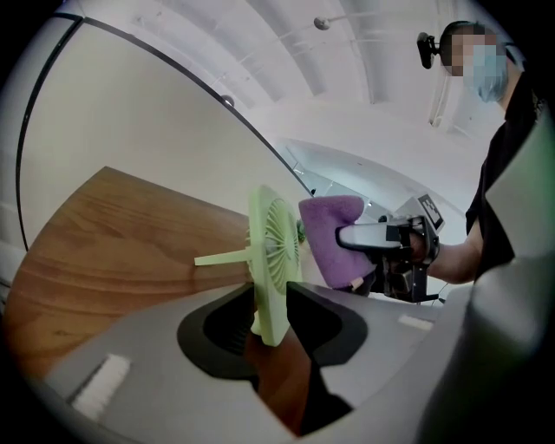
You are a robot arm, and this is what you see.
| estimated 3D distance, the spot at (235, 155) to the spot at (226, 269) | 0.321m |
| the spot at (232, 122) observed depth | 0.299m |
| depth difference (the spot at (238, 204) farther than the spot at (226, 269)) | 0.277m |
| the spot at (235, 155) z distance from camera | 0.358m |
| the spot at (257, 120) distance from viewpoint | 3.697m |
